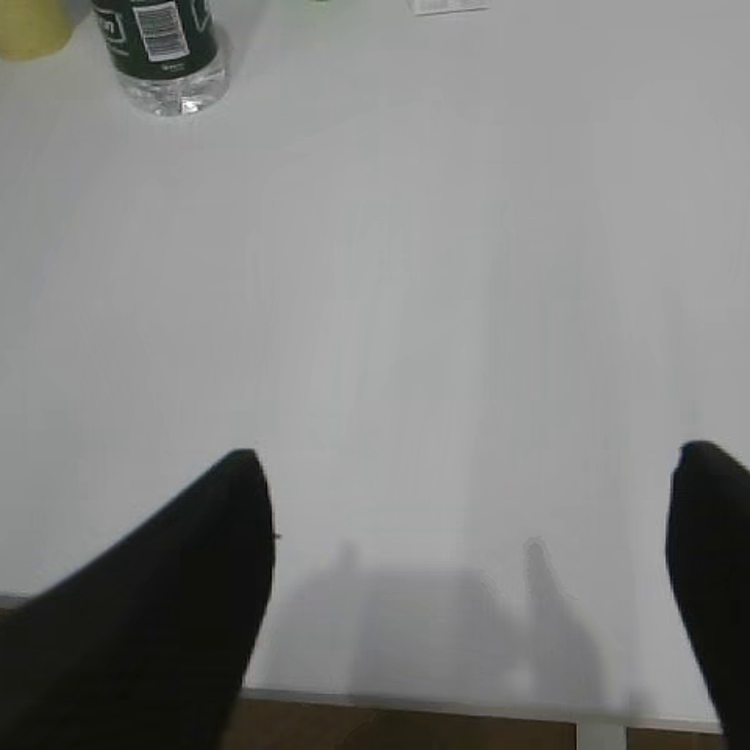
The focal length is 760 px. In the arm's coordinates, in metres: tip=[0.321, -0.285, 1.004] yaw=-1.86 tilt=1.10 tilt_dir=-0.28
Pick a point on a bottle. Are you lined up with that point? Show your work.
Bottle: pixel (163, 50)
Spot straight below the gripper: (480, 741)
Error right in the image ≈ -0.154 m
Error up in the image ≈ 0.309 m
Image right, in the arm's axes = (cos(yaw), sin(yaw)) = (cos(-1.86), sin(-1.86)) = (-0.285, -0.958)
Image up, in the arm's axes = (-sin(yaw), cos(yaw)) = (0.958, -0.285)
Move = error right × image right + error up × image up = -0.154 × (-0.285, -0.958) + 0.309 × (0.958, -0.285) = (0.340, 0.059) m
New position = tip + move = (0.321, -0.285) + (0.340, 0.059) = (0.661, -0.226) m
Distance to move = √(0.340² + 0.059²) = 0.345 m
Lined up (within 0.02 m)? 0.345 ≥ 0.02, so no
